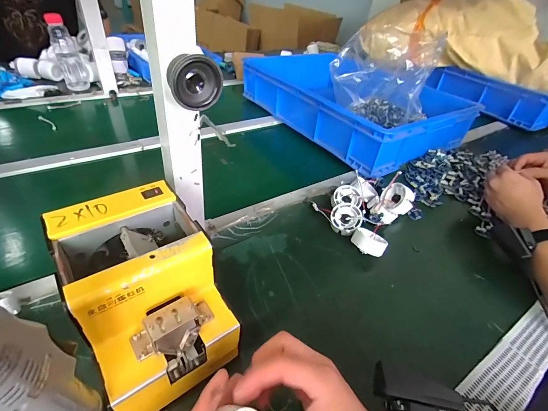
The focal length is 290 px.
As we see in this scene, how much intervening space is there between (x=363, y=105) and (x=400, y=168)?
0.241 meters

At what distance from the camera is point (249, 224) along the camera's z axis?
1.649 ft

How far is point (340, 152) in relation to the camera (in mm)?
712

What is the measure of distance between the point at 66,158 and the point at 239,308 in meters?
0.514

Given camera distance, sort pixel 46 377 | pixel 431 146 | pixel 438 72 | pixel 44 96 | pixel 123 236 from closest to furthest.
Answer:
pixel 46 377
pixel 123 236
pixel 431 146
pixel 44 96
pixel 438 72

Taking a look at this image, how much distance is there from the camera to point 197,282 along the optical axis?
0.313m

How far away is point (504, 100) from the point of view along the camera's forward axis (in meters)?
1.028

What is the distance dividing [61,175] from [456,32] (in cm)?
213.4

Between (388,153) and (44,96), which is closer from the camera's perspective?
(388,153)

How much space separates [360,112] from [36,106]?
3.036 feet

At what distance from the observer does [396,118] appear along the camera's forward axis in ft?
2.586

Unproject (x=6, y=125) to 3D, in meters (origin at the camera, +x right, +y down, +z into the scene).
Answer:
(-0.770, -0.231, 0.841)

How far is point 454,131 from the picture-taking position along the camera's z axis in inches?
30.09

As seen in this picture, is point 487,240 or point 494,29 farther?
point 494,29

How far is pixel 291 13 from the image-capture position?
7.174 feet

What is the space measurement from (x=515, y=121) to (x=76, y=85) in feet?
4.827

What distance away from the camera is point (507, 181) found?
0.540 metres

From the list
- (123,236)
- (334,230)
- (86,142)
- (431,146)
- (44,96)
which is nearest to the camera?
(123,236)

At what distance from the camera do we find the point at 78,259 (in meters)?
0.292

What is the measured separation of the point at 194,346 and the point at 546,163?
2.463ft

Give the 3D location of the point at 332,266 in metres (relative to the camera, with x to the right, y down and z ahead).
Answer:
(0.094, 0.098, 0.468)

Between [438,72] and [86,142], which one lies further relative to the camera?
[438,72]

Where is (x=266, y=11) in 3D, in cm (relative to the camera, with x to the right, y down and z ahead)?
(-5.8, -152.9, 230.3)
